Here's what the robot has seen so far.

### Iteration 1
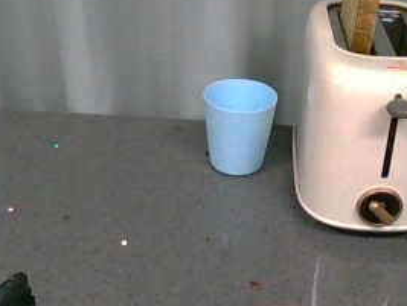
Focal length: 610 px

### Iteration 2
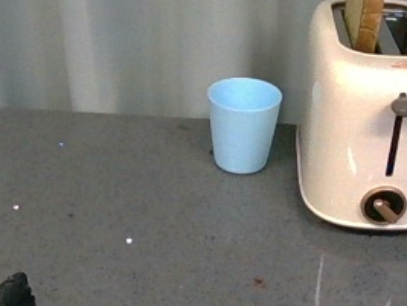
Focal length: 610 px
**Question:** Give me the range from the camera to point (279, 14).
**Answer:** 718 mm

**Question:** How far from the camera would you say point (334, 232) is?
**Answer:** 569 mm

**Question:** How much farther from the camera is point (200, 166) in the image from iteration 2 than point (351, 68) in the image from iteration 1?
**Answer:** 180 mm

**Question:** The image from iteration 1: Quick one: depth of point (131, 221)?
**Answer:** 581 mm

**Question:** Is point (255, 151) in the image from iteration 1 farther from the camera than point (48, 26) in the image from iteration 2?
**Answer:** no

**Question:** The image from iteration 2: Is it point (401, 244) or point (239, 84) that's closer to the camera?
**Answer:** point (401, 244)

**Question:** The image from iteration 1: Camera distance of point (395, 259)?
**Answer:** 536 mm

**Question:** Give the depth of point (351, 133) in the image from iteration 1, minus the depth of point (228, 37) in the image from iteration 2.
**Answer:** -201 mm

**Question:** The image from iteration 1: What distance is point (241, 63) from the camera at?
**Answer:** 730 mm

